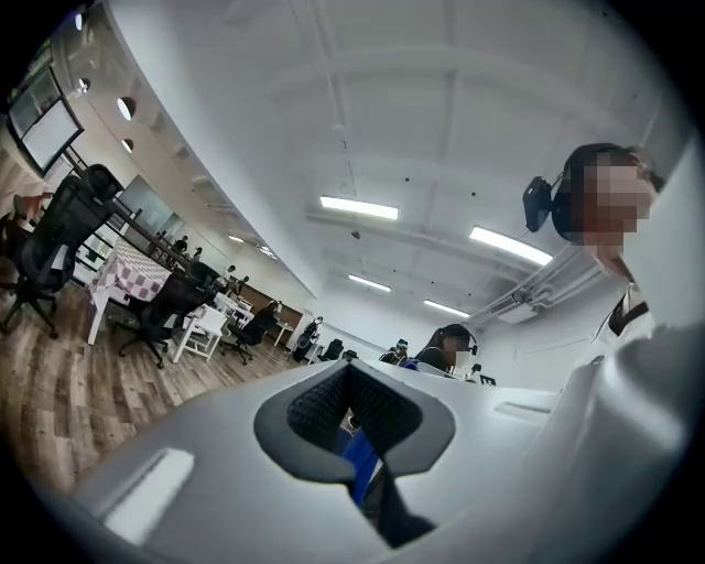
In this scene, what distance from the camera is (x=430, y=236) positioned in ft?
9.93

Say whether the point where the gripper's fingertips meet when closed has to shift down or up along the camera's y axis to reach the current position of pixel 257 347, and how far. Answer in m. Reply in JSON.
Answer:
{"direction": "down", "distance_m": 1.836}

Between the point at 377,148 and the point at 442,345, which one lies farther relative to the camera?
the point at 377,148

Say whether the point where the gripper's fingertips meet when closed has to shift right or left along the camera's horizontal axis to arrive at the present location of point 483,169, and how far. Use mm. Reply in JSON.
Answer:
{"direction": "right", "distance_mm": 1937}

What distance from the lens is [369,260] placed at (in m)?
4.74

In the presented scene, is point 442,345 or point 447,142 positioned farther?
point 447,142

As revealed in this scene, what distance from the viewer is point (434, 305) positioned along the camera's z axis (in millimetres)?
4016

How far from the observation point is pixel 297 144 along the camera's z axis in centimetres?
260.6

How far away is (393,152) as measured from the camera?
2.17 meters

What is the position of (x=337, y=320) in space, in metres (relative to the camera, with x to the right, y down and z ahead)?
(-0.311, 1.563, 5.773)

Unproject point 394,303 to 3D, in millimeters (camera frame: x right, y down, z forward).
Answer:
(1689, 952, 5591)

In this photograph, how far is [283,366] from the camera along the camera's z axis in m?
3.56

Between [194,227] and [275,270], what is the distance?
3.69 meters

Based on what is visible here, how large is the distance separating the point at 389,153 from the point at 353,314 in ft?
15.88

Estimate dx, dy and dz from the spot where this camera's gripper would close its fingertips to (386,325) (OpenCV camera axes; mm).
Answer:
(1332, 1615, 5268)

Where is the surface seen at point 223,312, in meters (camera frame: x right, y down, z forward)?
(-2.270, 0.669, 2.614)

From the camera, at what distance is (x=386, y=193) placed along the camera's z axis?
2.84 metres

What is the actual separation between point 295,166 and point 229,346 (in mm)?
3832

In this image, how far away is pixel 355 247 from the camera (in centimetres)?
453.6

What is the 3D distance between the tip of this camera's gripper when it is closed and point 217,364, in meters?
2.82

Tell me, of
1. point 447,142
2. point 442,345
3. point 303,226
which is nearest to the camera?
point 442,345

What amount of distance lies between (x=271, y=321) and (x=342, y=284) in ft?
11.21

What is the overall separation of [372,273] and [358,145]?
3646 mm

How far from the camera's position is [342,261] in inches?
214.09

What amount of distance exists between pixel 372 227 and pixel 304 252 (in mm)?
2080

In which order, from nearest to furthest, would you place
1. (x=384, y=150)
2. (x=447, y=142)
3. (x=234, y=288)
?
(x=447, y=142), (x=384, y=150), (x=234, y=288)

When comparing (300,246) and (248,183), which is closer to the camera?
(248,183)
